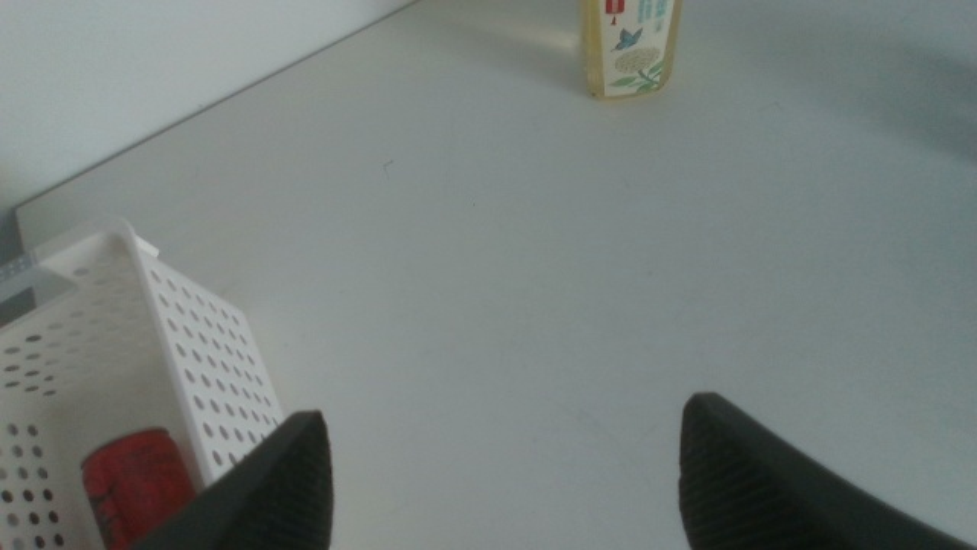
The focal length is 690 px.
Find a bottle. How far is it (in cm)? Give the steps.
Position in the image: (629, 25)
Opposite edges: (583, 49), (673, 49)
Apparent size = 673 - 583 = 90 px
Real size: about 5.9 cm
Depth = focal length * real size / apparent size = 690 * 5.9 / 90 = 45.2 cm
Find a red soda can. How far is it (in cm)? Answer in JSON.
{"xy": [133, 471], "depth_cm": 40.7}
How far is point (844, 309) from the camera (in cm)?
42.4
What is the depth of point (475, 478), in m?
0.44
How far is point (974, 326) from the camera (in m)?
0.41
